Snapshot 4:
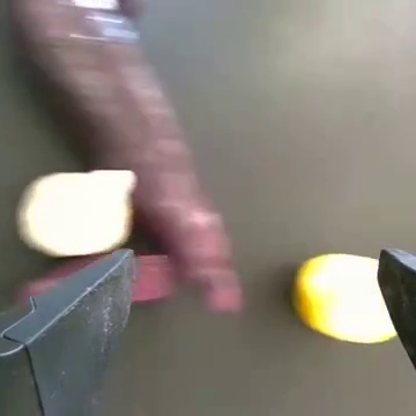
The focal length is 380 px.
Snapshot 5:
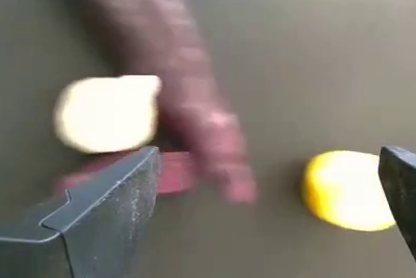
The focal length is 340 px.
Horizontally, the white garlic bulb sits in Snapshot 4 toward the left.
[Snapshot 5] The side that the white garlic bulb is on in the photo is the left.
